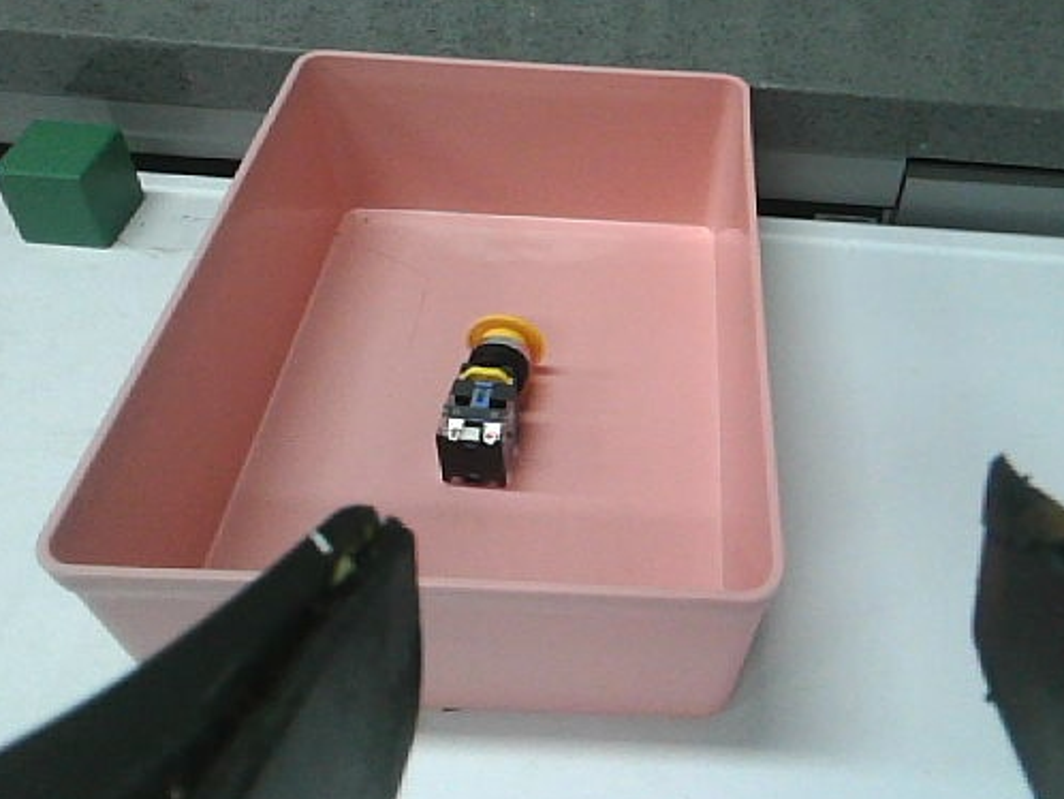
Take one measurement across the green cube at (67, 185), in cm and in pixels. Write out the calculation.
Real span: about 6.6 cm
Opposite edges: (63, 242), (73, 123)
Span in the image = sqrt((73 - 63)^2 + (242 - 123)^2) = 119 px
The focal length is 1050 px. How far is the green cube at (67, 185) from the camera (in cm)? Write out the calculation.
Distance from the camera = focal length * real span / span in the image = 1050 * 6.6 / 119 = 58.2 cm
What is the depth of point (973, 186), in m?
0.632
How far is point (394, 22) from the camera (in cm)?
60.5
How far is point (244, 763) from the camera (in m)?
0.076
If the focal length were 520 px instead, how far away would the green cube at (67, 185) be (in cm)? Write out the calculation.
Distance from the camera = focal length * real span / span in the image = 520 * 6.6 / 119 = 28.8 cm
